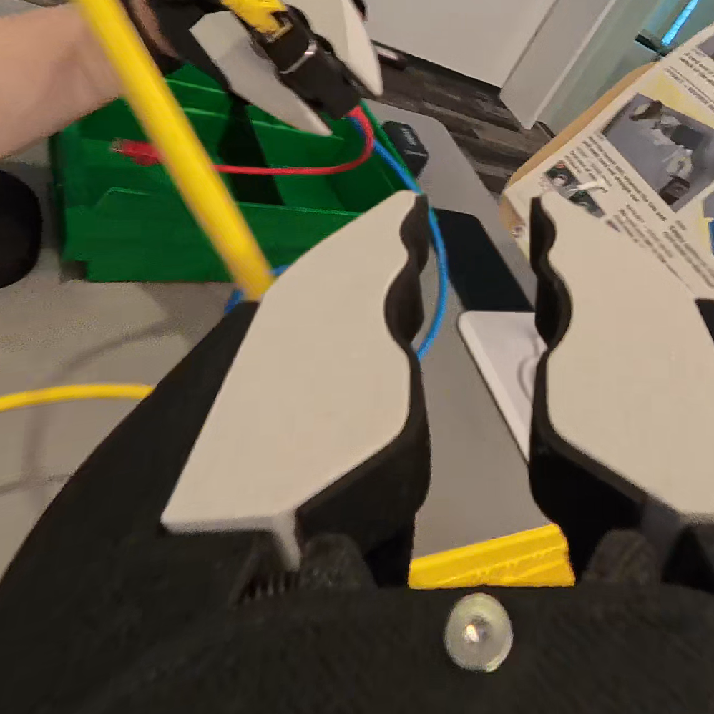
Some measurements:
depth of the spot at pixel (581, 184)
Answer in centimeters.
Roughly 48.6 centimeters.
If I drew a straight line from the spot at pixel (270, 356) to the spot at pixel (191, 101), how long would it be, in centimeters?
They're about 57.9 centimeters apart.
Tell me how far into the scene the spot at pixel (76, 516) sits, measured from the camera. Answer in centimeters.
It's roughly 7.7 centimeters from the lens.
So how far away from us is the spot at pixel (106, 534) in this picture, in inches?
The depth is 2.9 inches.
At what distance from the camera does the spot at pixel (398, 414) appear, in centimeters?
7.9 centimeters, roughly.
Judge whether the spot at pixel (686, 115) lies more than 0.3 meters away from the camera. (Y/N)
Y
